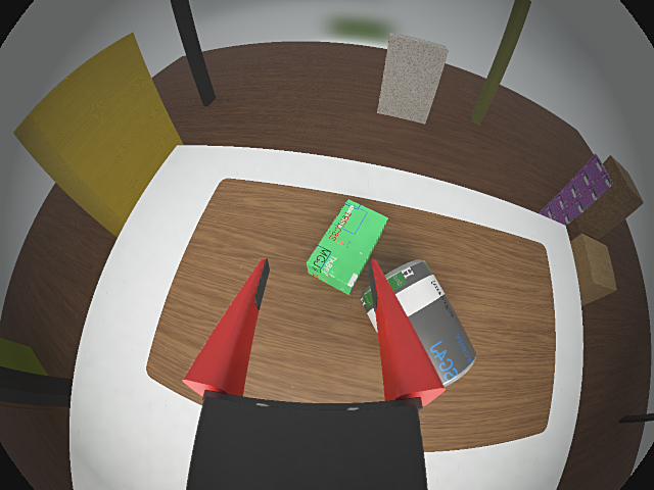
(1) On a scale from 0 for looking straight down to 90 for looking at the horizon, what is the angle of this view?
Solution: 27°
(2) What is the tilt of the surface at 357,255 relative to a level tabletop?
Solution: 0°
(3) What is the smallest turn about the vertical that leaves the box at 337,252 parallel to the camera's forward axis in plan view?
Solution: 29°
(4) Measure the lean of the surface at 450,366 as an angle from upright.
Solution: 80°
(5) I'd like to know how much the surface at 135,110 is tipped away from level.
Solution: 90°
